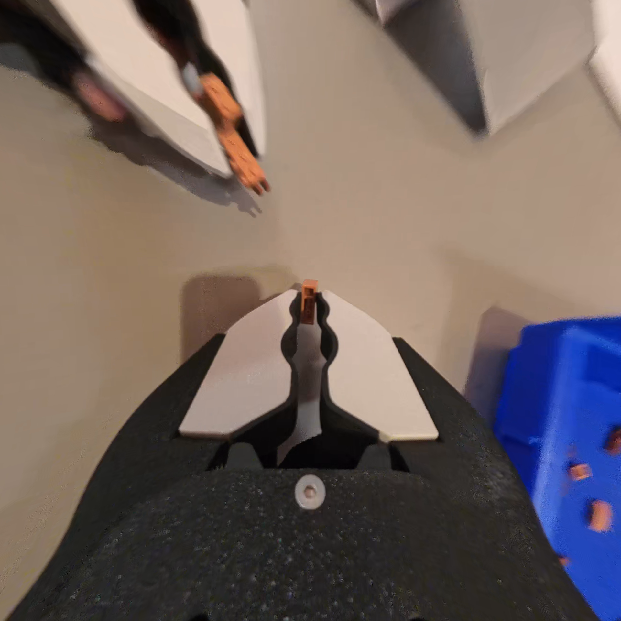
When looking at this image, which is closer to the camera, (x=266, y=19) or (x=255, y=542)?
(x=255, y=542)

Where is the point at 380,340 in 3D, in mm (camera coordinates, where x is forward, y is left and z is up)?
(95, -25, -11)

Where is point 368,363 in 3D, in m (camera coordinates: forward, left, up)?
(0.085, -0.019, -0.017)

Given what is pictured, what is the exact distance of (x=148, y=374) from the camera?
0.506ft

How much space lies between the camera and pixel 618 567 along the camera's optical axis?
0.173 metres

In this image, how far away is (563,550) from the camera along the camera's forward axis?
6.67 inches

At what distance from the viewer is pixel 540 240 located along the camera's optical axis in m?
0.201

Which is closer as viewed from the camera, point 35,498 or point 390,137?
point 35,498

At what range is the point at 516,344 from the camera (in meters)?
0.188

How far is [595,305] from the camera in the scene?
0.656 ft

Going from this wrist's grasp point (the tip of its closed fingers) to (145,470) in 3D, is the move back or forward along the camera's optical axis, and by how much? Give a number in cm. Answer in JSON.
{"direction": "back", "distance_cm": 8.9}

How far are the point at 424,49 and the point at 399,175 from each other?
113mm

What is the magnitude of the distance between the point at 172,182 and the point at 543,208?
27.6 cm

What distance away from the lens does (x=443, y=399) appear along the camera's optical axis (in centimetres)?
7.3

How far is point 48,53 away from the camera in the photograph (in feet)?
0.351

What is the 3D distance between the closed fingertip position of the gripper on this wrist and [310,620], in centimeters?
12.0

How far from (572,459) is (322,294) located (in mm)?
212

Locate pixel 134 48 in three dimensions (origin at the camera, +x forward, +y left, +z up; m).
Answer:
(0.097, 0.065, 0.097)

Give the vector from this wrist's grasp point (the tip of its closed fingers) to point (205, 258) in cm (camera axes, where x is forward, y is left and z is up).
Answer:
(2.3, 6.7, 2.5)

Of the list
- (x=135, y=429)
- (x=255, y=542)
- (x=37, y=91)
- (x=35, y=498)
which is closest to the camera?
(x=255, y=542)

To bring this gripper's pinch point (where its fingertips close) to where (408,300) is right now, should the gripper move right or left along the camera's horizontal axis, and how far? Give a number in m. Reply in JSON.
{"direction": "right", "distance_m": 0.069}

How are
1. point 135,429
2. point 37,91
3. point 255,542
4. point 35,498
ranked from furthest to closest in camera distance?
1. point 37,91
2. point 35,498
3. point 135,429
4. point 255,542

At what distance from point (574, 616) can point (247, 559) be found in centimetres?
5.1

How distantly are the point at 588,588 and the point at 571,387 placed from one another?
0.499 feet

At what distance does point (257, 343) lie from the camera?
9.1cm

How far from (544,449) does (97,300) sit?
252mm

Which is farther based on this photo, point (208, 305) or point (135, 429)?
point (208, 305)
